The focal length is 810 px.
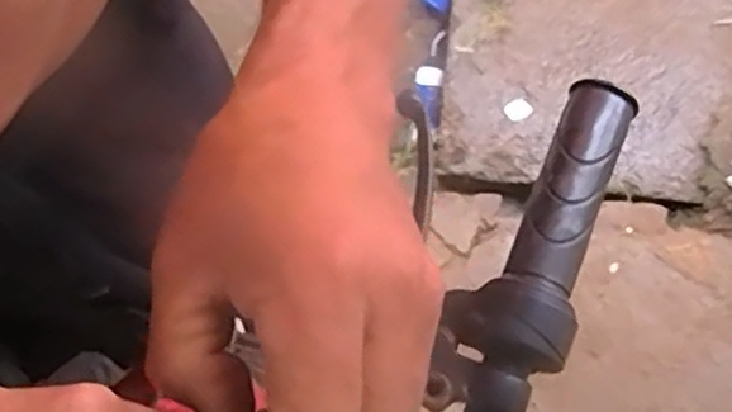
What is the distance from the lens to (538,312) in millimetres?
350

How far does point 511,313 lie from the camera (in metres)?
0.349

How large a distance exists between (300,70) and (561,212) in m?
0.154

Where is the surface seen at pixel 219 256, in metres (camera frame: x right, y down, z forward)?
(-0.040, 0.014, 0.231)

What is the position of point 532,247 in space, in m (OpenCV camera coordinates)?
(0.077, 0.020, 0.369)

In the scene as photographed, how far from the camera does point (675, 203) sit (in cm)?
160.5

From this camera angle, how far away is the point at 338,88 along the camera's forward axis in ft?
0.899

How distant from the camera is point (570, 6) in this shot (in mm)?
1733

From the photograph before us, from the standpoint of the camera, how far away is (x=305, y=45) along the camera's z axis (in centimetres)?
27.8

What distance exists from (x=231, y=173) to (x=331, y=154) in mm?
30

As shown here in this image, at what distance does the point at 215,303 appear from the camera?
24.2 cm

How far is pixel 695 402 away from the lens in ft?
4.218

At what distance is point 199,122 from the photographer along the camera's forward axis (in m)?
0.546

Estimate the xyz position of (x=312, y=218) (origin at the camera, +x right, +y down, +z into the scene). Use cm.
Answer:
(-1.4, 0.4, 22.4)
